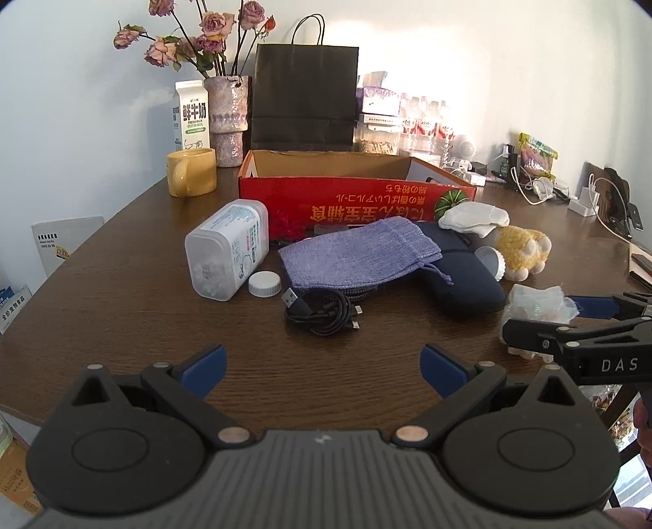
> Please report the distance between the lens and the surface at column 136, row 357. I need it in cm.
I'd estimate 18.6 cm.
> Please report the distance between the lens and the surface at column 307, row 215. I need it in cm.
I'd estimate 36.9 cm.
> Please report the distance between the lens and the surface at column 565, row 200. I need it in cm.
I'd estimate 79.9 cm.
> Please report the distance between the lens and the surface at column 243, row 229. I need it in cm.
I'd estimate 24.3 cm.
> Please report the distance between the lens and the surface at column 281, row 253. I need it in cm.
I'd estimate 29.2 cm.
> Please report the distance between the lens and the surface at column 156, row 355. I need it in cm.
I'd estimate 19.1 cm.
